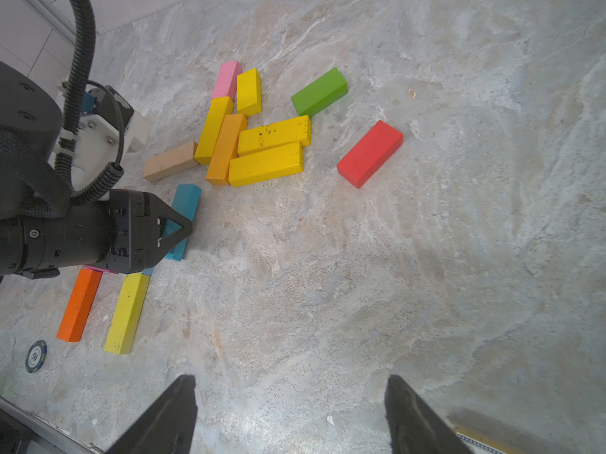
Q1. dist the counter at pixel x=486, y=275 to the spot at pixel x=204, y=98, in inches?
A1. ~16.1 inches.

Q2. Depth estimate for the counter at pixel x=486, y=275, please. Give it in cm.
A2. ~20.6 centimeters.

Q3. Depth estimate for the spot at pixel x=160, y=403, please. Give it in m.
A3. ~0.074 meters.

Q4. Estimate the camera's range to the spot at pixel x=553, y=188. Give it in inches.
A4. ~8.4 inches.

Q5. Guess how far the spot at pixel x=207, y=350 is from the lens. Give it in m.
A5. ~0.253 meters.

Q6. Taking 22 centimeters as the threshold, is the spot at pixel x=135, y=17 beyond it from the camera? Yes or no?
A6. Yes.

